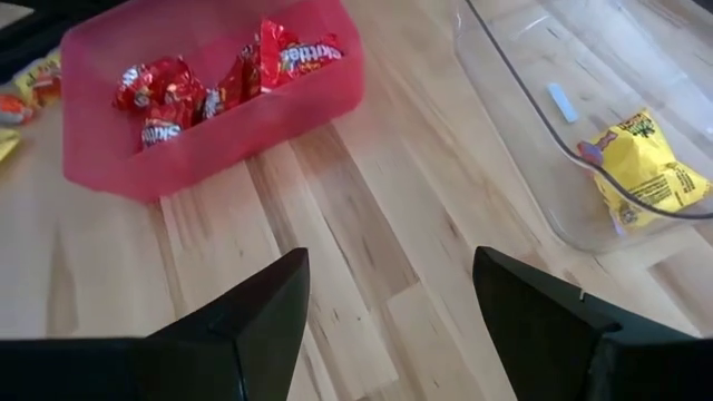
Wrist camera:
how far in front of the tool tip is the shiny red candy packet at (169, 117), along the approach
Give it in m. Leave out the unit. 0.241
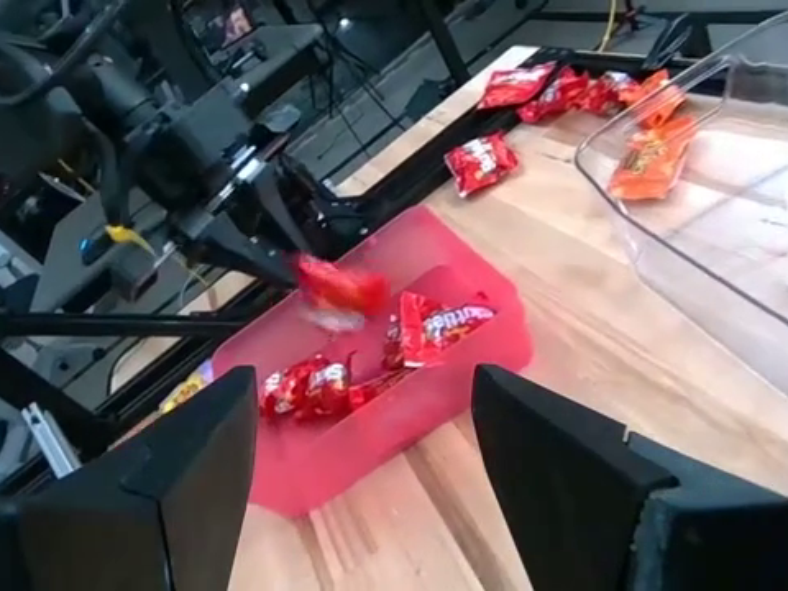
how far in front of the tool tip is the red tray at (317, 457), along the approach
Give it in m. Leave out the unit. 0.221
